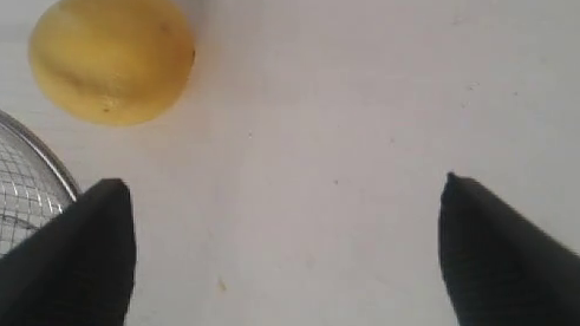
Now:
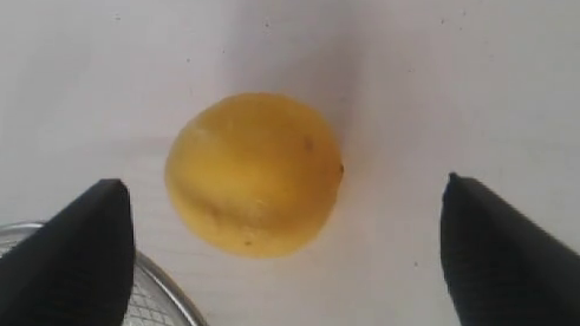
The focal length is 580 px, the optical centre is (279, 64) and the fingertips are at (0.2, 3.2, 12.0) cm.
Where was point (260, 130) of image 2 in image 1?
[121, 14]
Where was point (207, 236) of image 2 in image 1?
[69, 106]
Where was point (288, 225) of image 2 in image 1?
[144, 95]
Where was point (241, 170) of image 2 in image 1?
[101, 47]
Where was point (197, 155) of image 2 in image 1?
[60, 32]
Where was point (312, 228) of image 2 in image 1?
[166, 101]
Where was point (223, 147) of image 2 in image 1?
[86, 26]
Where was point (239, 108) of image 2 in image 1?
out of view
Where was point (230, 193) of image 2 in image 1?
[91, 66]
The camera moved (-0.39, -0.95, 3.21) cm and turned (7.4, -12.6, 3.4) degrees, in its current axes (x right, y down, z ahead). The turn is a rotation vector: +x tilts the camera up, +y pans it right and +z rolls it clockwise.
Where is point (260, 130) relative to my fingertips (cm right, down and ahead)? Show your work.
Match in image 1: (121, 14)
Lens distortion: small
With the camera's turn undone = (121, 14) rotated by (-7.4, 12.6, -3.4) degrees = (252, 95)
Disparity in y = 95 - 130 = -35 px
Pixels from centre = 95 - 64 = 31 px
Depth = (focal length * move down - pixels from centre * move ahead) / disparity = (580 * (-0.95) - 31 * 3.21) / (-35) = (-551 - 99.51) / (-35) = -650.51 / (-35) = 18.6 cm
Right of the camera = (x - centre x) * depth / focal length = (260 - 279) * 18.6 / 580 = -0.6 cm
Down from the camera = (y - centre y) * depth / focal length = (130 - 64) * 18.6 / 580 = 2.1 cm
Offset = (right, down, depth) - fingertips = (-0.6, 2.1, 18.6) - (0.2, 3.2, 12.0) = (-0.8, -1.1, 6.6) cm
Would the fingertips close on that exact spot? no
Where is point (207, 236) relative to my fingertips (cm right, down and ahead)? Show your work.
Match in image 1: (69, 106)
Lens distortion: small
With the camera's turn undone = (69, 106) rotated by (-7.4, 12.6, -3.4) degrees = (207, 187)
Disparity in y = 187 - 236 = -49 px
Pixels from centre = 187 - 64 = 123 px
Depth = (focal length * move down - pixels from centre * move ahead) / disparity = (580 * (-0.95) - 123 * 3.21) / (-49) = (-551 - 394.83) / (-49) = -945.83 / (-49) = 19.3 cm
Right of the camera = (x - centre x) * depth / focal length = (207 - 279) * 19.3 / 580 = -2.4 cm
Down from the camera = (y - centre y) * depth / focal length = (236 - 64) * 19.3 / 580 = 5.7 cm
Offset = (right, down, depth) - fingertips = (-2.4, 5.7, 19.3) - (0.2, 3.2, 12.0) = (-2.6, 2.5, 7.3) cm
Would the fingertips close on that exact spot? no
